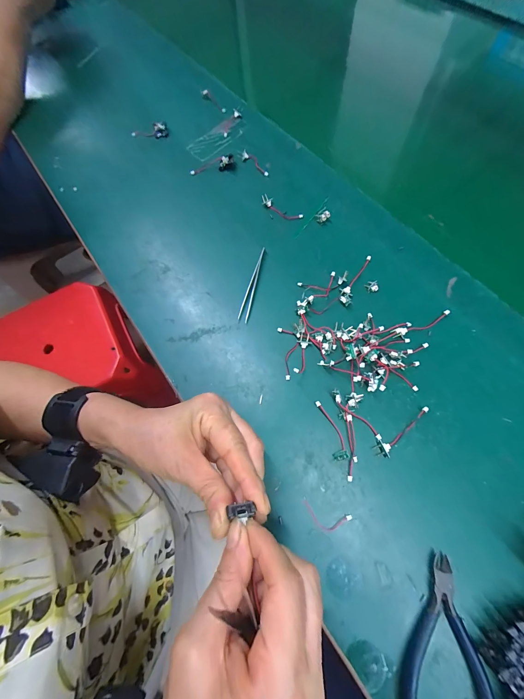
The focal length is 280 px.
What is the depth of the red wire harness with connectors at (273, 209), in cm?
36.8
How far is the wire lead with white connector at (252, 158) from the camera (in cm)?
40.6
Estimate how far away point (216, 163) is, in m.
0.401
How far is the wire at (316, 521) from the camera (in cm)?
24.6
